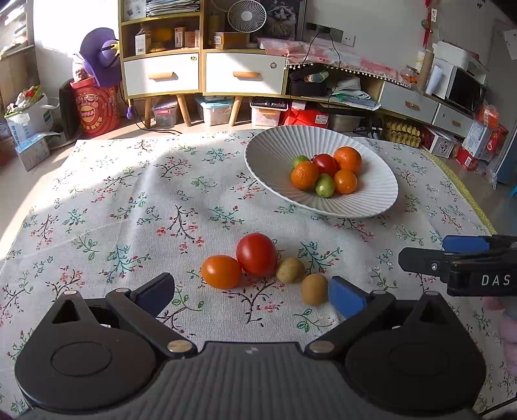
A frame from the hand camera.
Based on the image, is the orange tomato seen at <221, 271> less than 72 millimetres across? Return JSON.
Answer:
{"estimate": true}
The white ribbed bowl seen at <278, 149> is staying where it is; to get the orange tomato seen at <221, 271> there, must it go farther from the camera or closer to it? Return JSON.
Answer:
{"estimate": "farther"}
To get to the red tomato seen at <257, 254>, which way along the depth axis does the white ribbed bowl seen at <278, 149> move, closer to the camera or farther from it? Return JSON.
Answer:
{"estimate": "closer"}
